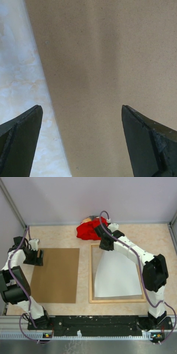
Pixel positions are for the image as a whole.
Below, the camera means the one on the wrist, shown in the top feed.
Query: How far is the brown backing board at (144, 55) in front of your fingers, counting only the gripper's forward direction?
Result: 7cm.
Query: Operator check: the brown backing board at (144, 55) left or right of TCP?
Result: Right.
